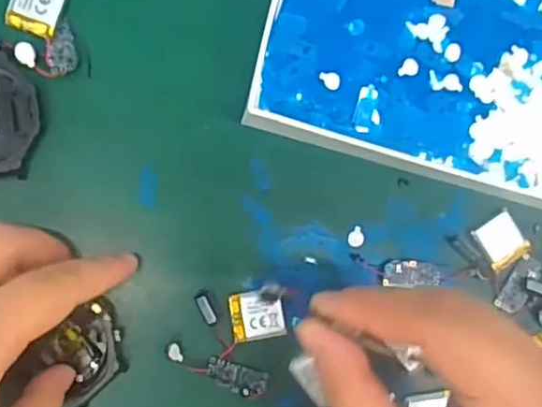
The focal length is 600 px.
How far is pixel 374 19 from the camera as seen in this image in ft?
0.922

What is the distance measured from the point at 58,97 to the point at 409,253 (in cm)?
17.2

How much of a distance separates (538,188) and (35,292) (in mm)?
223

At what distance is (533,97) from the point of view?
28.4 cm

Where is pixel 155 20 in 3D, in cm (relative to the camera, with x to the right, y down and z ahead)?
(-5.2, -8.0, 27.4)

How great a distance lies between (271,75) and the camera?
273 mm

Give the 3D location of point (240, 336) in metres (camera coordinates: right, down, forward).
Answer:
(-0.014, 0.060, 0.260)

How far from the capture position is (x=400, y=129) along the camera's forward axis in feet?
0.921

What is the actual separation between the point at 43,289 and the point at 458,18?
212mm

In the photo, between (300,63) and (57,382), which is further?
(300,63)

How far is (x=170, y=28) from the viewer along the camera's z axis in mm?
277

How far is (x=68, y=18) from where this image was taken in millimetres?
265

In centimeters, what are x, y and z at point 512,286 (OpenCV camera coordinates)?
(11.3, 4.0, 28.6)

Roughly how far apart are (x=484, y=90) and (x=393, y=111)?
43mm

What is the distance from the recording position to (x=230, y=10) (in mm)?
281

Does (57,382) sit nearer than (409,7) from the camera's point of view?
Yes

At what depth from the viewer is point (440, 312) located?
0.173 m

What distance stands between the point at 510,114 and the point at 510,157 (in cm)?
1.9

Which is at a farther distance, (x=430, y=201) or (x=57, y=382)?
(x=430, y=201)

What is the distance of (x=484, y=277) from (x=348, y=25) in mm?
130

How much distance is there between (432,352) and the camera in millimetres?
172
